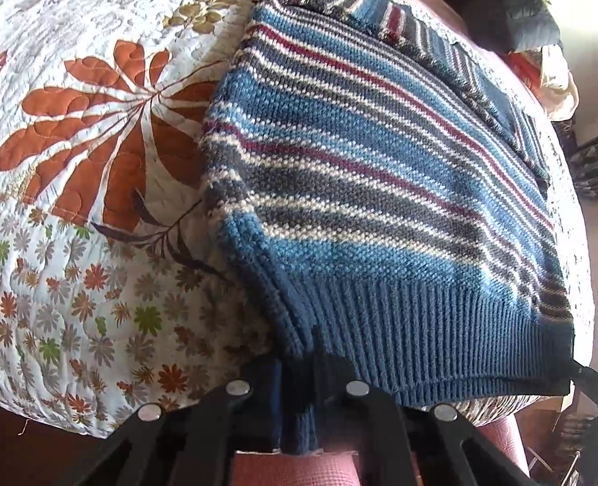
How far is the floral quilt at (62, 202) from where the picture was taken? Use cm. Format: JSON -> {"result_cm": 11.7}
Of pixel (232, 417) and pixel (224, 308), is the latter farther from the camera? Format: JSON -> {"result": true}
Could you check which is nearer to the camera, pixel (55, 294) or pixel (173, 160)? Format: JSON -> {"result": "pixel (55, 294)"}
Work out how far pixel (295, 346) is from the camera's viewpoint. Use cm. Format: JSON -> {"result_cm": 10.7}
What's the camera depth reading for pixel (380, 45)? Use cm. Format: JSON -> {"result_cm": 24.9}
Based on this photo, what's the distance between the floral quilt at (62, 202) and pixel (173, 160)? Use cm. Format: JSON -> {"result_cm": 7.2}
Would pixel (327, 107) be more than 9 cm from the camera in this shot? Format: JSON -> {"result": true}
